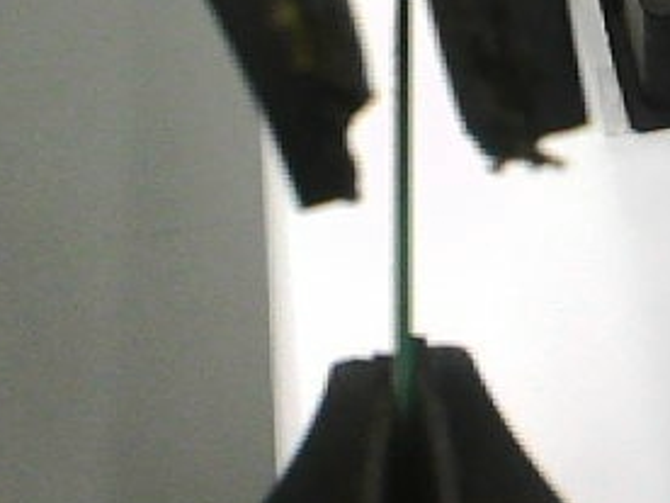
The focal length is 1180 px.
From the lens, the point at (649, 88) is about 0.32 m away.
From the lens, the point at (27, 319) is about 1.28 m away.
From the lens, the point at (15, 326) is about 1.28 m away.
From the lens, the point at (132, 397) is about 1.19 m away.
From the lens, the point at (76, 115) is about 1.40 m away.
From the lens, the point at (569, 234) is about 0.31 m away.
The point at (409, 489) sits 0.10 m from the camera.
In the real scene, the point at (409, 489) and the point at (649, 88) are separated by 0.24 m, point to point.
